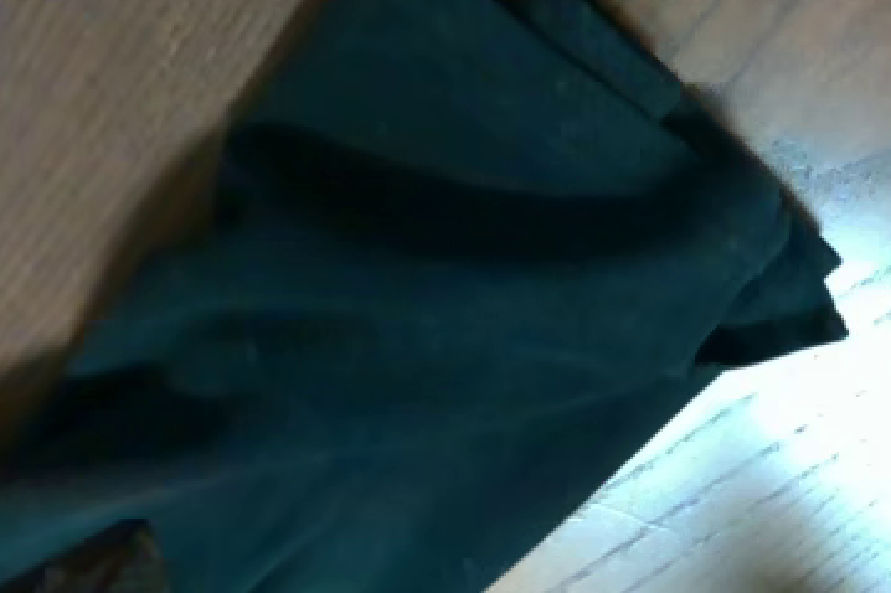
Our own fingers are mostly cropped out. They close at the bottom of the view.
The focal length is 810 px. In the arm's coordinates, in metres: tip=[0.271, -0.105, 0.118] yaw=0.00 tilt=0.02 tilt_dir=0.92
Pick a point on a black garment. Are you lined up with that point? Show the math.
Black garment: at (502, 251)
Spot straight below the gripper: (550, 240)
Offset right in the picture ≈ -0.012 m
Offset up in the picture ≈ -0.003 m
Picture right, in the arm's axes = (cos(yaw), sin(yaw)) = (cos(0.00), sin(0.00)) = (1.000, 0.000)
Picture up, in the arm's axes = (-sin(yaw), cos(yaw)) = (0.000, 1.000)
Move = offset right × picture right + offset up × picture up = -0.012 × (1.000, 0.000) + (-0.003) × (0.000, 1.000) = (-0.012, -0.003) m
Goal = tip + move = (0.271, -0.105) + (-0.012, -0.003) = (0.259, -0.108) m
Length of the move = √((-0.012)² + (-0.003)²) = 0.012 m
Lined up (within 0.02 m)? 0.012 < 0.02, so yes
